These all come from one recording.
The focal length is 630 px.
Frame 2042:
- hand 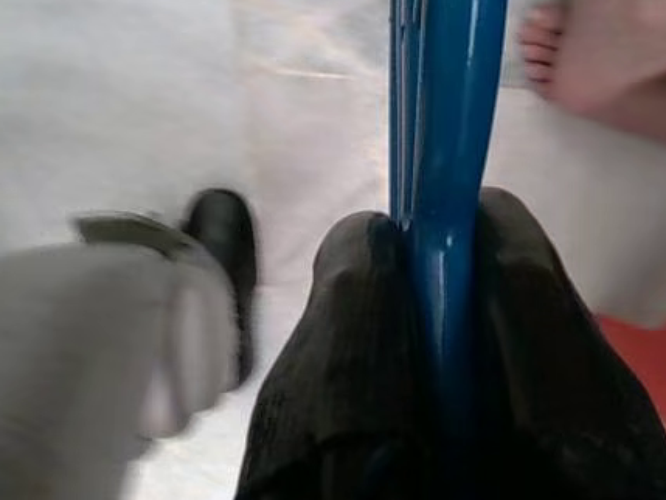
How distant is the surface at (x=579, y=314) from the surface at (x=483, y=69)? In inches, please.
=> 1.1 inches
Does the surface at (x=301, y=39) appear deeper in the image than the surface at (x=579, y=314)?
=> yes
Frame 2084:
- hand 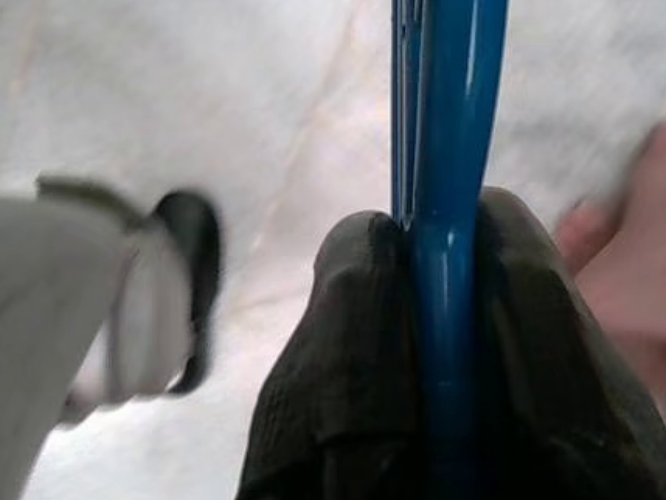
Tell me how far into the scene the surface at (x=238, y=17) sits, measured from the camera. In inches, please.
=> 22.1 inches
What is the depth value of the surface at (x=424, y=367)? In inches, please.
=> 2.7 inches
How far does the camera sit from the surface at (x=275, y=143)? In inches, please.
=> 23.0 inches
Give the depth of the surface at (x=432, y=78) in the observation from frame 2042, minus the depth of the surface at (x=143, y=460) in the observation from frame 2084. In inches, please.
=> -22.3 inches
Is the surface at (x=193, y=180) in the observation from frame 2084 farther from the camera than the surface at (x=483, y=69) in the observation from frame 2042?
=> yes
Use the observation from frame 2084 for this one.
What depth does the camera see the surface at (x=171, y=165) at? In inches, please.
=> 22.8 inches
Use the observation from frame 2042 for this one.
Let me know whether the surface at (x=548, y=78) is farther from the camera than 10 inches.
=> yes
